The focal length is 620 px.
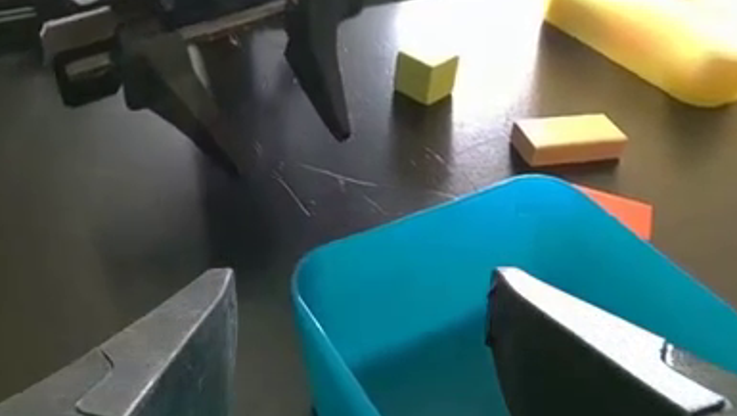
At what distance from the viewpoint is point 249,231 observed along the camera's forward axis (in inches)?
12.43

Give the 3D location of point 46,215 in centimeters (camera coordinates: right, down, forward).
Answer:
(-16.8, 0.4, 31.1)

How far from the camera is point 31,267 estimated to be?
0.933 ft

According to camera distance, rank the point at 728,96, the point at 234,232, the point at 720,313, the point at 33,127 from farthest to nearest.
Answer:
1. the point at 728,96
2. the point at 33,127
3. the point at 234,232
4. the point at 720,313

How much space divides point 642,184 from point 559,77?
122 mm

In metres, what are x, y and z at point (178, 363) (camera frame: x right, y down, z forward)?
(-0.022, 0.018, 0.072)

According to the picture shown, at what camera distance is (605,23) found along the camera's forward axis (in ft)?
1.589

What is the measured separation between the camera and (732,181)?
386 millimetres

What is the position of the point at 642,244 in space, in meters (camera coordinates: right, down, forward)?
(0.092, 0.012, 0.220)

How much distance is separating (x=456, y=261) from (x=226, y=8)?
0.552 feet

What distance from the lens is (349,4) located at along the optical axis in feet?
1.083

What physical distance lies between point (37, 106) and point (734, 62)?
0.452 m

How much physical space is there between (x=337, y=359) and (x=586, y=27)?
0.414m

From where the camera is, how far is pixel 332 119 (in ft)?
1.038

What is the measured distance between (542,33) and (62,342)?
1.404 ft

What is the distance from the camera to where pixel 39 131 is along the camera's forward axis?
14.34 inches

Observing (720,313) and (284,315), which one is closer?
(720,313)

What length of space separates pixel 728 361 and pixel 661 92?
0.302 metres

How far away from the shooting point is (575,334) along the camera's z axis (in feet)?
0.264

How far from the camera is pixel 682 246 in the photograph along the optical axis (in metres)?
0.338

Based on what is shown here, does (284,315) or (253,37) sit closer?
(284,315)

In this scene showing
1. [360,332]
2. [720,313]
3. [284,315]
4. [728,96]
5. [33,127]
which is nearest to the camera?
[720,313]

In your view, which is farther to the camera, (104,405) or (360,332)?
(360,332)
